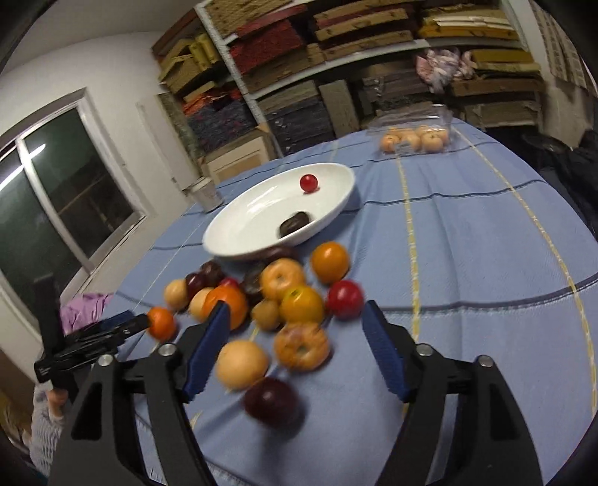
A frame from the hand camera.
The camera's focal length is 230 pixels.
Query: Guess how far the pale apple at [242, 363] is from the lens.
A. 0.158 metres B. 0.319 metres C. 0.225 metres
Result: A
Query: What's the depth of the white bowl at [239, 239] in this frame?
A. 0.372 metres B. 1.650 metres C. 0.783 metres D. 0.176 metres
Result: A
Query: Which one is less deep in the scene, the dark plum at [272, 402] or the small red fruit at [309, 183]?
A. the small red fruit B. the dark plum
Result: B
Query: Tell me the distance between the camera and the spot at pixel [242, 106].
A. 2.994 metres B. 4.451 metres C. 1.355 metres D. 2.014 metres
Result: C
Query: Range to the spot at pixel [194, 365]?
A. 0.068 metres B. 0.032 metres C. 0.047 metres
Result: A
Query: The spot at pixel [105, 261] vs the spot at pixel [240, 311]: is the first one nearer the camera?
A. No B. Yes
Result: A
